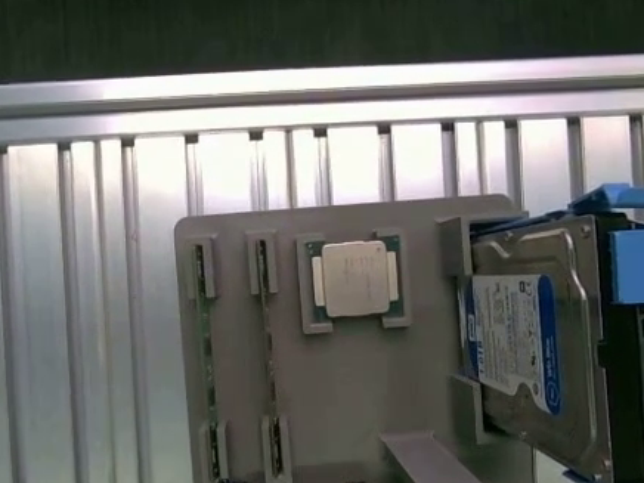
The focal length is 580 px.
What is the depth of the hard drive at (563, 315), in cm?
23.6
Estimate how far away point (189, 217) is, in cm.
35.6
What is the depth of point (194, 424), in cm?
35.5
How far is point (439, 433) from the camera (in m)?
0.35
